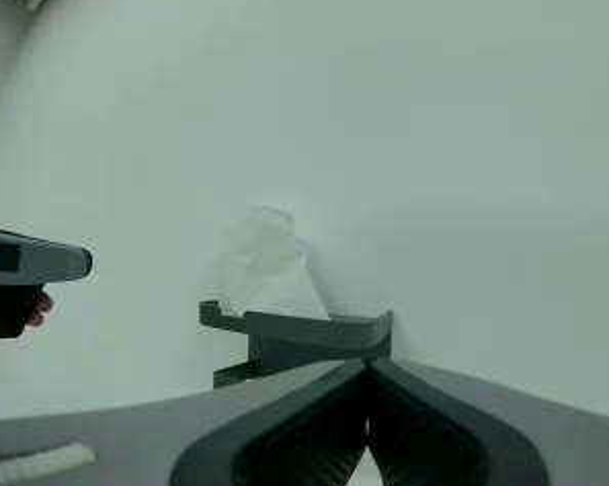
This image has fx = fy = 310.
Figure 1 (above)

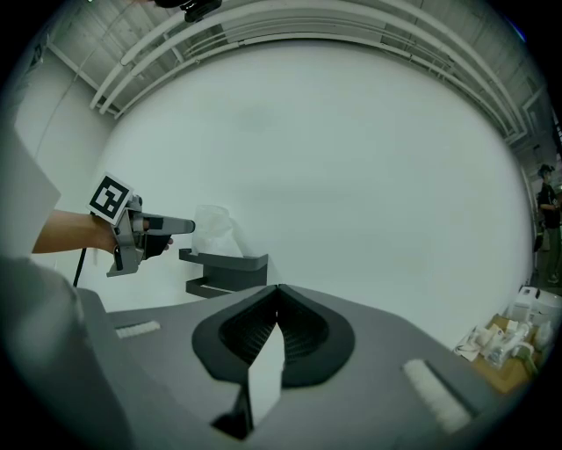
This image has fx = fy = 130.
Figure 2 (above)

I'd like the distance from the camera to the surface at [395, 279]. 26.8 cm
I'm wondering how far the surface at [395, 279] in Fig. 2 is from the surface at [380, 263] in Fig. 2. 6.8 cm
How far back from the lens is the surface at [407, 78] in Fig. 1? 33.9 cm
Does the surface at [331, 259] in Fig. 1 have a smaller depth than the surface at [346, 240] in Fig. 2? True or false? false
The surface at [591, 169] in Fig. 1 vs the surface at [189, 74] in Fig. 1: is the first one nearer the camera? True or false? true
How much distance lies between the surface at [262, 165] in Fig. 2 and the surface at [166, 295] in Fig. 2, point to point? 53.1 cm
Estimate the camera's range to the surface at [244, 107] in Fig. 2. 39.0 cm
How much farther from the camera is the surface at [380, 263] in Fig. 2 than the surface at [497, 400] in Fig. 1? 21.4 cm
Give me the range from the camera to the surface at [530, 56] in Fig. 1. 27.1 cm
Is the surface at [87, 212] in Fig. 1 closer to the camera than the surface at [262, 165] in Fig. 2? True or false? false
